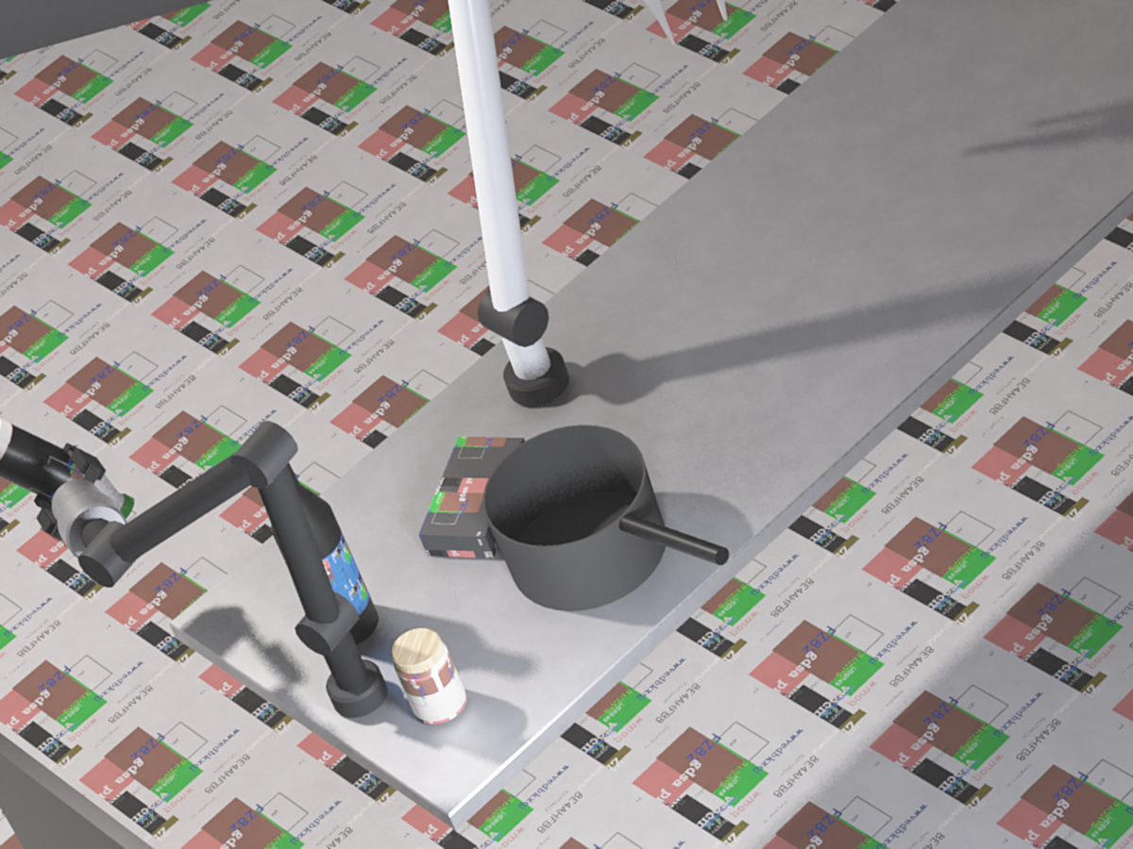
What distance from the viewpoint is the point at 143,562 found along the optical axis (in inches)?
228.69

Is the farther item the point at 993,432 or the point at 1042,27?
the point at 993,432

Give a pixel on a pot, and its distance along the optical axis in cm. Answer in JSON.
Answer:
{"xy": [581, 519], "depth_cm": 459.5}

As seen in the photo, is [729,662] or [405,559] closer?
[405,559]

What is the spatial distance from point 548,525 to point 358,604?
0.845 ft

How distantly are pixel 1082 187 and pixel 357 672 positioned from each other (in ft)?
3.708

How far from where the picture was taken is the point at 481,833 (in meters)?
5.237

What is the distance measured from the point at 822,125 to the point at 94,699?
57.17 inches

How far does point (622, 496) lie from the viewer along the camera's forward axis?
181.25 inches

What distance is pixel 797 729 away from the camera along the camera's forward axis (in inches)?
205.51

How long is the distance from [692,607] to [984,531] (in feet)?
3.355

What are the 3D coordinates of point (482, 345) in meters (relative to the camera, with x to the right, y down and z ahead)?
(-0.131, -0.124, 5.957)

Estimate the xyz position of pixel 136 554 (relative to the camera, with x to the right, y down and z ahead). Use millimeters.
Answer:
(-483, 146, 4255)

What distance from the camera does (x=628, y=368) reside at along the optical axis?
15.651 ft

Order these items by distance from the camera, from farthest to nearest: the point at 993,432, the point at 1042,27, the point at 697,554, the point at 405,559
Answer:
the point at 993,432 > the point at 1042,27 > the point at 405,559 > the point at 697,554

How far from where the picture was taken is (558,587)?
14.653ft

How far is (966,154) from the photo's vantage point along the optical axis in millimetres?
4890

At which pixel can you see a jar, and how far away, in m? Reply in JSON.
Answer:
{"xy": [428, 676], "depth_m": 4.360}

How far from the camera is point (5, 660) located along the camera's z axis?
5735 millimetres
